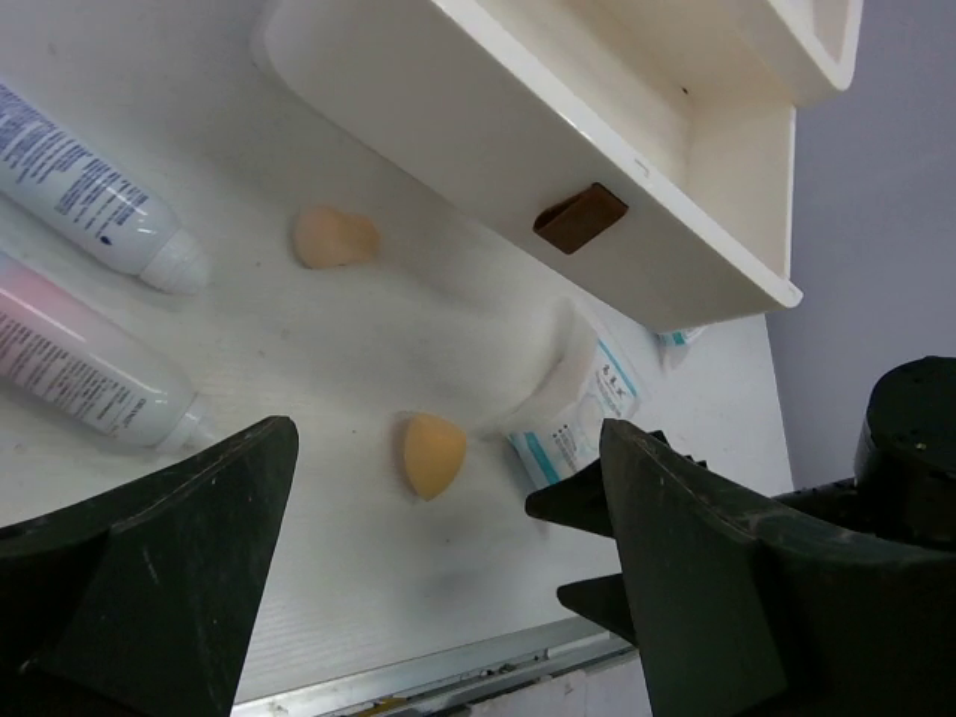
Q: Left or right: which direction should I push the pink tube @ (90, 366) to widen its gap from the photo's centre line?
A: Left.
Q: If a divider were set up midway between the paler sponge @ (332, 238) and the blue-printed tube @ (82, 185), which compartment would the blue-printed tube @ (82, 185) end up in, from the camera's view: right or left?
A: Left.
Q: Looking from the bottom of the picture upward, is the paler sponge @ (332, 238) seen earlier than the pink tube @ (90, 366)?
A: No.
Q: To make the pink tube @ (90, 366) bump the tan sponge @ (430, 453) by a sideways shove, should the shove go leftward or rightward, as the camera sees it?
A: Rightward.
